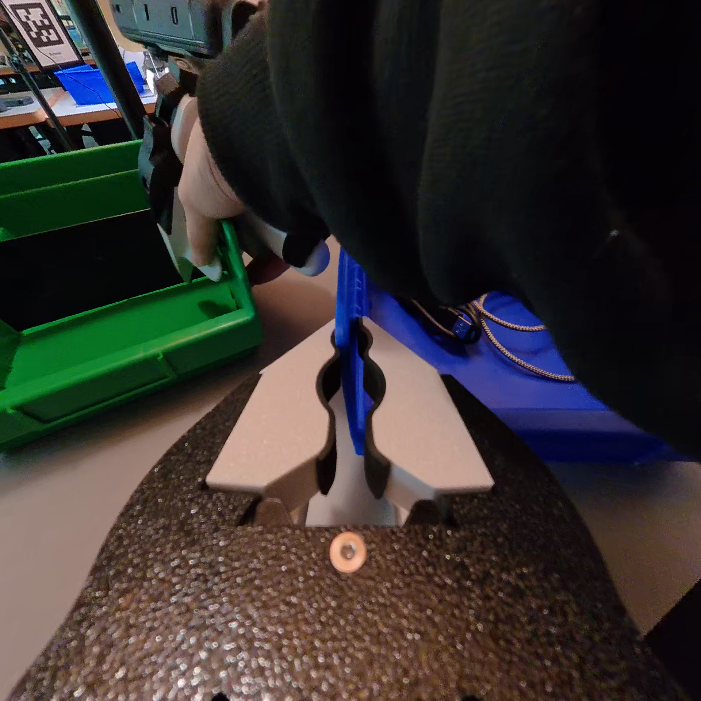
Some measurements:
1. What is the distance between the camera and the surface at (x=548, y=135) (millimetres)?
The camera is 40 mm from the surface at (x=548, y=135).
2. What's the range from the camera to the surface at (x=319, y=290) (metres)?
Around 0.295 m.
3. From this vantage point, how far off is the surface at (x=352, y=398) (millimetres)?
I'd say 137 mm.
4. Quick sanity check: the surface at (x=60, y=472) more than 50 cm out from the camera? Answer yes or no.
no
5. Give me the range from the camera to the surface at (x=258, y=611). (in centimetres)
Maybe 4.3 cm.
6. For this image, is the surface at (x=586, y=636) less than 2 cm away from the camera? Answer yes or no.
no
